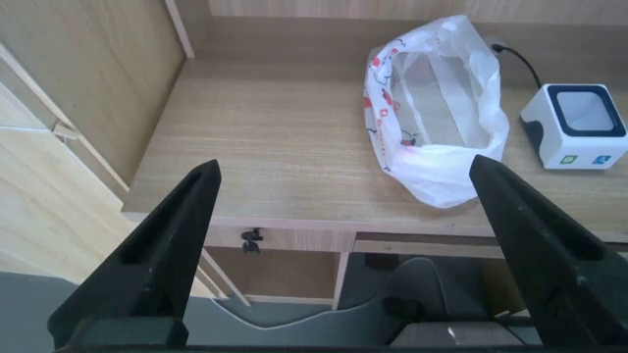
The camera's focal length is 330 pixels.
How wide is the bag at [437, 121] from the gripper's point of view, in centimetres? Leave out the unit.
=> 20.8
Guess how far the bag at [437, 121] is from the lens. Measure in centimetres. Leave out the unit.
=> 52.3
